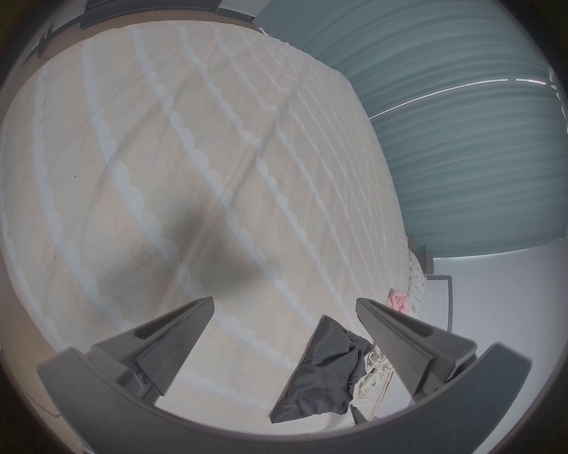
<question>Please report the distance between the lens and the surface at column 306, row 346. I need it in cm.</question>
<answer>About 21.5 cm</answer>
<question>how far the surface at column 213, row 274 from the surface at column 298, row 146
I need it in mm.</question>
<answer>About 240 mm</answer>
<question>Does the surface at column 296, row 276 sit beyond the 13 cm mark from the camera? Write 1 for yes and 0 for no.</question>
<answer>1</answer>
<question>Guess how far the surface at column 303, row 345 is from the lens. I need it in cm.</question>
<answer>About 21.0 cm</answer>
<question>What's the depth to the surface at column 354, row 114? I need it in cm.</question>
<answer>About 57.4 cm</answer>
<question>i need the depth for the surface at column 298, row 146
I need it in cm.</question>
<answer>About 25.2 cm</answer>
